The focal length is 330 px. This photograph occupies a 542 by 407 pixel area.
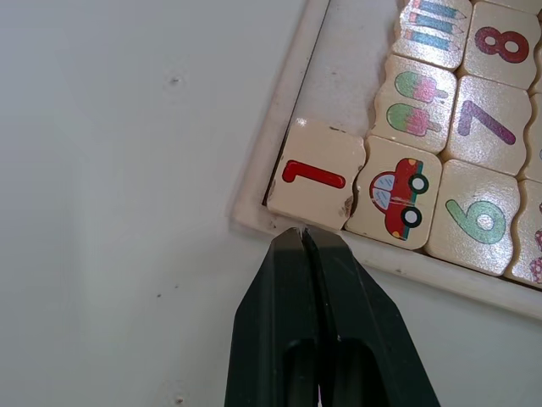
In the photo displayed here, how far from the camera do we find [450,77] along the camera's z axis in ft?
0.41

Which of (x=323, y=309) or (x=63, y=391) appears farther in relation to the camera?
(x=63, y=391)

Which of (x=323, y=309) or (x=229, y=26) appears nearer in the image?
(x=323, y=309)

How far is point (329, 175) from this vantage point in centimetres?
11.3

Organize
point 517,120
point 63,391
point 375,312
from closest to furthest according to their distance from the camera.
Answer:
1. point 375,312
2. point 63,391
3. point 517,120

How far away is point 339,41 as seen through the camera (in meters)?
0.13

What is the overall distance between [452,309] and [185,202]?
3.81 inches

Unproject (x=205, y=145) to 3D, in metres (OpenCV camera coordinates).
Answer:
(-0.024, -0.021, 0.122)

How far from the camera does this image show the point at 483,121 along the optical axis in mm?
121

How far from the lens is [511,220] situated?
4.42 inches

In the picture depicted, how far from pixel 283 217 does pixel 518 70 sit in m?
0.11

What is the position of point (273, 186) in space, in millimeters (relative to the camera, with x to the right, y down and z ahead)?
(1, -6, 113)

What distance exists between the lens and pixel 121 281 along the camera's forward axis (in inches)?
4.28

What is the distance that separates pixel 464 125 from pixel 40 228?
154 millimetres

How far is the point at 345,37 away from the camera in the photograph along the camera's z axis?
13.3cm

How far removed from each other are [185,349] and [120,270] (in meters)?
0.03

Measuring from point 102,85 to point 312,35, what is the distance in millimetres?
84

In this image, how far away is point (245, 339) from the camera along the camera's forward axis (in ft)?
0.20

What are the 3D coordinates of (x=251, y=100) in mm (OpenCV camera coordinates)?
(-7, -39, 127)

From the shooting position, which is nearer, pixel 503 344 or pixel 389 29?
pixel 503 344

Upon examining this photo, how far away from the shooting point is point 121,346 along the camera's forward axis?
0.10 m

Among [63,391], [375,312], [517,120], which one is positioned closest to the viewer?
[375,312]

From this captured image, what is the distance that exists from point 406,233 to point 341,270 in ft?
0.15
